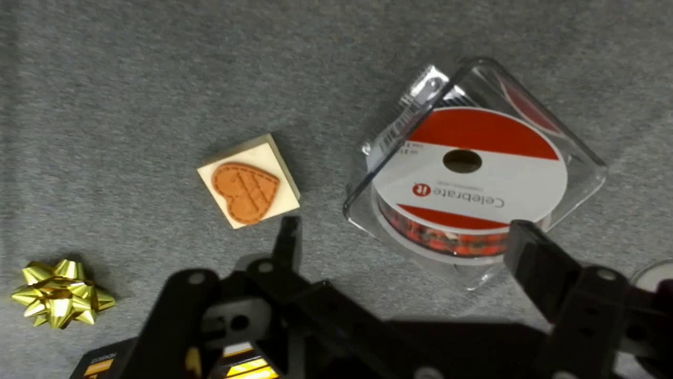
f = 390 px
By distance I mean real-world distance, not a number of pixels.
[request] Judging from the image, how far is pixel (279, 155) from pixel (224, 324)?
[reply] 6.4 inches.
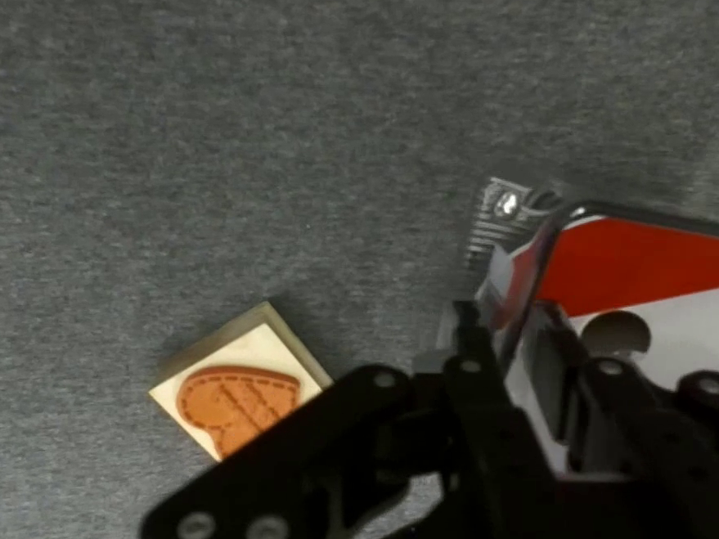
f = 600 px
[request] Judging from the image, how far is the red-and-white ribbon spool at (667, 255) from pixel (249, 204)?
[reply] 5.3 inches.
